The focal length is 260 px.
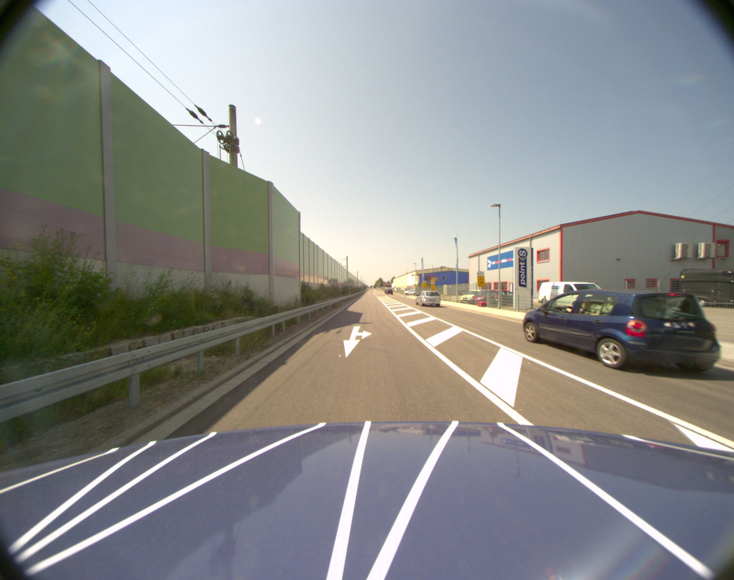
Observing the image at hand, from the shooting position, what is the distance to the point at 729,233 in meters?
24.0

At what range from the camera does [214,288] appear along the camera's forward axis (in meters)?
10.1

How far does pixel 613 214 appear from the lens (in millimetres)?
24169

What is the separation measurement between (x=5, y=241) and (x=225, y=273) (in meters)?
6.18

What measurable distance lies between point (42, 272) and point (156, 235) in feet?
11.1

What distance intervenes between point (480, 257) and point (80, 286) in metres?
44.5

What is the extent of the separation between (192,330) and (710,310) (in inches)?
403

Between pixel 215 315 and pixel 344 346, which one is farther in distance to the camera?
pixel 215 315

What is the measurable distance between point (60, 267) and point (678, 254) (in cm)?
3898

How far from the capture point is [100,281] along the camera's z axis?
17.0ft

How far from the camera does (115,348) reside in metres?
4.96

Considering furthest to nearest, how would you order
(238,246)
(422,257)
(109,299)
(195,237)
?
1. (422,257)
2. (238,246)
3. (195,237)
4. (109,299)

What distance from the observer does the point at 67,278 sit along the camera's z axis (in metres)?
4.74

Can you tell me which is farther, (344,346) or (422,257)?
(422,257)

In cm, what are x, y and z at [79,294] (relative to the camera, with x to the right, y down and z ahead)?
(-545, 3, 486)

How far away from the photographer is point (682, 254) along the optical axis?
23.4 metres

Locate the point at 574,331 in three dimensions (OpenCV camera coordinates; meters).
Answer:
(4.63, 0.87, 5.78)

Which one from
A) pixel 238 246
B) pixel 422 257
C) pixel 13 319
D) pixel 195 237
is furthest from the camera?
pixel 422 257

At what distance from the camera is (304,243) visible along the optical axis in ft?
80.4

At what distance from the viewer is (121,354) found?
4712 mm

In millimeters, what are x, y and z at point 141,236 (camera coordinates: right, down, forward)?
(-6159, -1528, 6984)

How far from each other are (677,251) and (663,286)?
3322mm

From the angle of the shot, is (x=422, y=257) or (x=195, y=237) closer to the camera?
(x=195, y=237)
